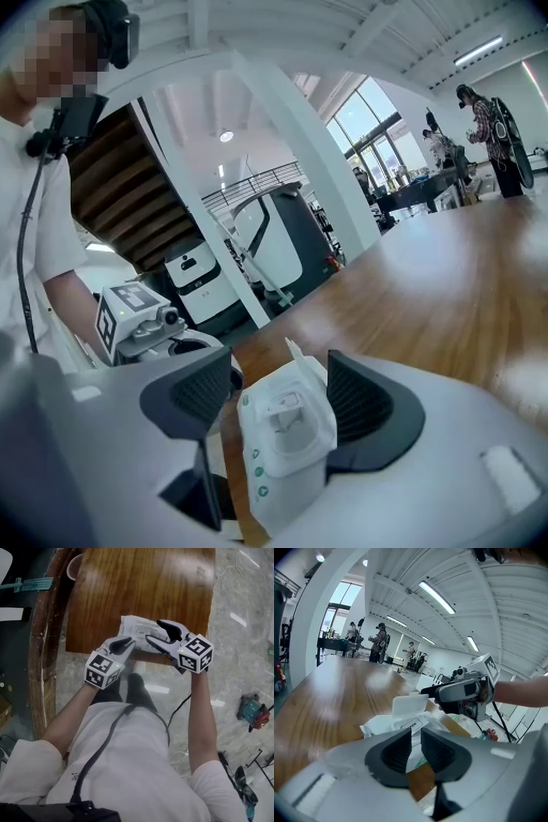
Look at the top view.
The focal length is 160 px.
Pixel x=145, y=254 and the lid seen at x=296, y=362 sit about 2.9 m from each other.
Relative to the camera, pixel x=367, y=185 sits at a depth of 2.9 m.
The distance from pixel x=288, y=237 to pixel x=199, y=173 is 6.2 m.
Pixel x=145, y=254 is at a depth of 2.2 m.
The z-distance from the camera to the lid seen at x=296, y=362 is 0.2 m.
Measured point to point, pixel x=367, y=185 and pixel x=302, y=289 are 3.1 m apart.
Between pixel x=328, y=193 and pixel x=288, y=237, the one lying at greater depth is pixel x=288, y=237.
